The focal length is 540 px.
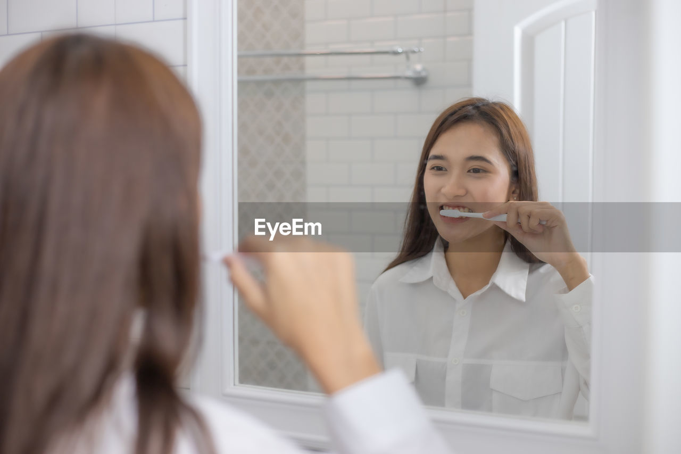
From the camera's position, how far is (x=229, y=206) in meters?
1.08

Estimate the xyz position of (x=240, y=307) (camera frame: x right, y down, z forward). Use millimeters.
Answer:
(-201, 162, 1089)

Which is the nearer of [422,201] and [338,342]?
[338,342]

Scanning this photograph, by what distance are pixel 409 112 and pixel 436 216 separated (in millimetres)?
183

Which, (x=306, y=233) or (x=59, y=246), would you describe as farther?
(x=306, y=233)

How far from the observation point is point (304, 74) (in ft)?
3.27

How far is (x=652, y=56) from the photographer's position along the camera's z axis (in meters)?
0.82

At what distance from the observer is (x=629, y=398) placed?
86 centimetres

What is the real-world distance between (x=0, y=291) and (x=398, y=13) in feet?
2.48

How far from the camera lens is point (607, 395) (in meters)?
0.87

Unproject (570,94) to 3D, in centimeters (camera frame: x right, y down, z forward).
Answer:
(36, -21, 85)

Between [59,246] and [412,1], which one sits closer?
[59,246]

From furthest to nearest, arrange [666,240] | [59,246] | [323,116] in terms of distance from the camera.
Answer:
[323,116] > [666,240] > [59,246]

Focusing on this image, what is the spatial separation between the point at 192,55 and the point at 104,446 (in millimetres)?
809

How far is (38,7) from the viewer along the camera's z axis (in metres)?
1.19

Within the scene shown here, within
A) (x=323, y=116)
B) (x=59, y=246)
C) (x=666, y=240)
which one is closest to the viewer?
(x=59, y=246)

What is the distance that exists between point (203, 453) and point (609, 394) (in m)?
0.69

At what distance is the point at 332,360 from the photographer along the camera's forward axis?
1.57 ft

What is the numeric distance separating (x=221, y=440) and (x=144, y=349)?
0.10 meters

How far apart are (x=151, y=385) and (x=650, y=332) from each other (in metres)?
0.74

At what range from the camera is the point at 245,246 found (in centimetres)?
56

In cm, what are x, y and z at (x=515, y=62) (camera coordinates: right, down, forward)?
(28, -26, 86)

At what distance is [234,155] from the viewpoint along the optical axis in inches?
42.3
